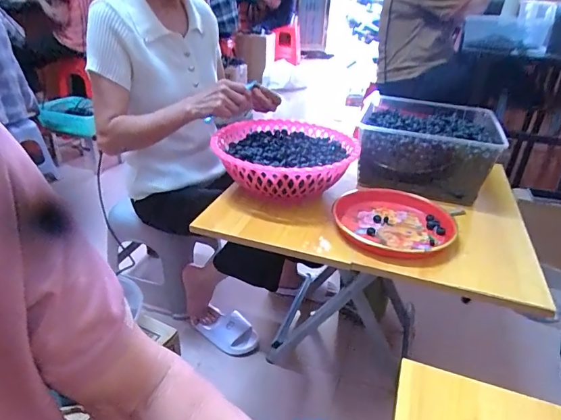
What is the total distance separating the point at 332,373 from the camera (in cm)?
114.0

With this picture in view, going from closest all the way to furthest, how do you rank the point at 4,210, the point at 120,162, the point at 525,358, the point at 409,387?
the point at 4,210
the point at 409,387
the point at 525,358
the point at 120,162

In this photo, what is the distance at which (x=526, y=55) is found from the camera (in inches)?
55.65

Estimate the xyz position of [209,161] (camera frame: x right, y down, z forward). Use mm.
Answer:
(-177, -120, 1007)

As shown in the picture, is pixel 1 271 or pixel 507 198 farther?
pixel 507 198

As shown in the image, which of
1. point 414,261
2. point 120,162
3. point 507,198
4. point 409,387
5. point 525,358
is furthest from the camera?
point 120,162

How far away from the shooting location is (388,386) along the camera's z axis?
1077 millimetres

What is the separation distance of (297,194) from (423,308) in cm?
107.8

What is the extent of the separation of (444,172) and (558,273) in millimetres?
831

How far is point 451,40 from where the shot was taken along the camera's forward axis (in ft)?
5.578

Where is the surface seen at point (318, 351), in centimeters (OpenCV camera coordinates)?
(10.9, 41.0, 117.2)

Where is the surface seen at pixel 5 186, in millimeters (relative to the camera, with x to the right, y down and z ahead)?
(-153, -13, 225)

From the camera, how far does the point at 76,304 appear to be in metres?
0.273

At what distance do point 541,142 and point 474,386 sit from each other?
1.532 meters

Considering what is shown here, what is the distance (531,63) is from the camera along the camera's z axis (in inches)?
56.55

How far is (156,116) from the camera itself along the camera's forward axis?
88.3 centimetres

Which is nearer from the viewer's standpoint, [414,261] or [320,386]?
[414,261]

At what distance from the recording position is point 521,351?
1.398m

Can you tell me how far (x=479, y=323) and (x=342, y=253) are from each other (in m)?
1.035

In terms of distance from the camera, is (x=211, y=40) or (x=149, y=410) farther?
(x=211, y=40)

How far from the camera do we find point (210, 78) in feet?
3.374

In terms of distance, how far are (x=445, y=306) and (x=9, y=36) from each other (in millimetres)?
2116

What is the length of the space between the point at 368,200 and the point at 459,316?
0.951 meters
